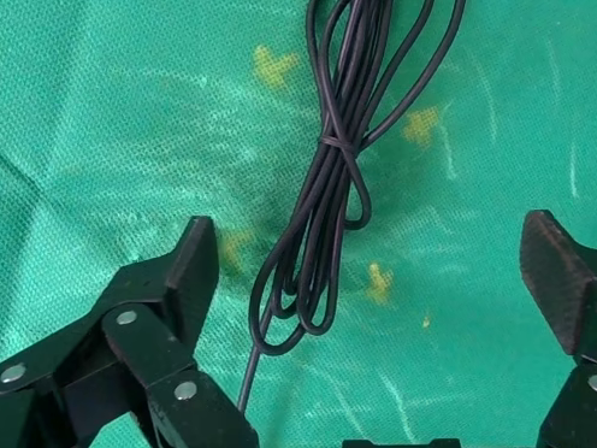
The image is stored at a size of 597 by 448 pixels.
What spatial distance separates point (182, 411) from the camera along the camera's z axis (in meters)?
0.082

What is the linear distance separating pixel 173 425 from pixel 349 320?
11.8 cm

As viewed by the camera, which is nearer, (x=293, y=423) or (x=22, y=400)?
(x=22, y=400)

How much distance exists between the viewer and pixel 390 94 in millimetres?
177

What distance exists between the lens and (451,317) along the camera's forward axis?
0.658 feet

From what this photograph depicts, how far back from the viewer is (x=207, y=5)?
0.525 ft

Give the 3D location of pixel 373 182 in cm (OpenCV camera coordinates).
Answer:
(2.7, -1.5, 18.2)

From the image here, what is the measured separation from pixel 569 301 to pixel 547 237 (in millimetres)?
21

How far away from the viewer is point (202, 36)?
16.2 centimetres

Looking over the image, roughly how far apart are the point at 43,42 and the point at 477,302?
0.564 feet

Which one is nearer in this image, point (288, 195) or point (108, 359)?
point (108, 359)

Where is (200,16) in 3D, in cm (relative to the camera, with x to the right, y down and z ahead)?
(-3.0, -6.4, 16.0)

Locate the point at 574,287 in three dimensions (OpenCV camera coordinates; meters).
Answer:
(0.064, 0.015, 0.118)

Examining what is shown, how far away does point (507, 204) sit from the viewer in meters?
0.196

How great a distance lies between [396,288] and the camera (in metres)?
0.193

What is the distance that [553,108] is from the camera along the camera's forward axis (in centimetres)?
19.2

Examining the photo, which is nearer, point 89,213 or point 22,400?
point 22,400

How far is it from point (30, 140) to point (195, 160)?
0.047 m

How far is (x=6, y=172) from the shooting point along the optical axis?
157mm

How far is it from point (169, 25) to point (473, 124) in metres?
0.109

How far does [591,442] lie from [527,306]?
14.7 centimetres
